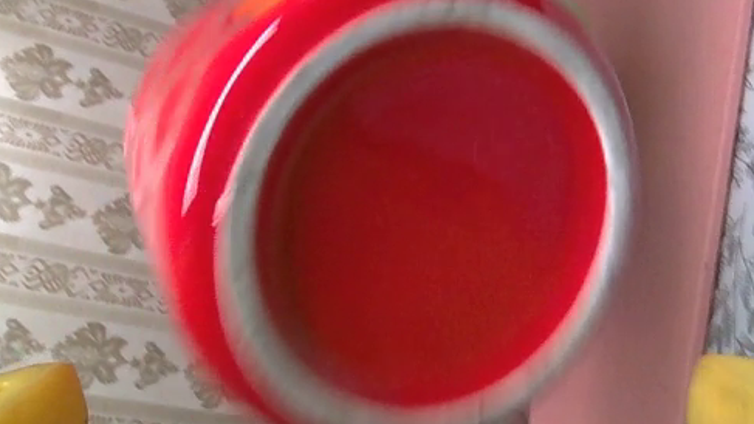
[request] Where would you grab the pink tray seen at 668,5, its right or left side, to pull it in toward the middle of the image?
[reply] left
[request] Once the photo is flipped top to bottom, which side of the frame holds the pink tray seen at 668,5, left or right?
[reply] right
